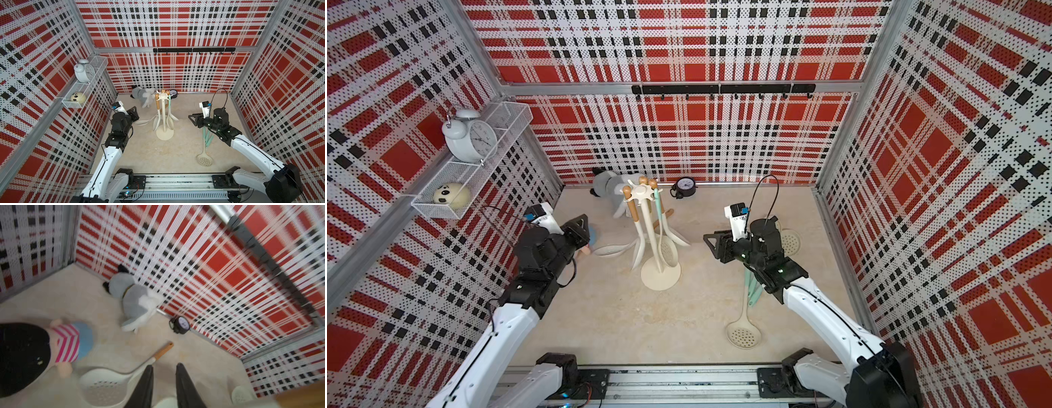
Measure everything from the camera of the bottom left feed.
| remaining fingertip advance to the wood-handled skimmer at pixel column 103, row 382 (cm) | 11.7 |
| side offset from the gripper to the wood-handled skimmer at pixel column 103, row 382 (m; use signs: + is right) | -0.157 |
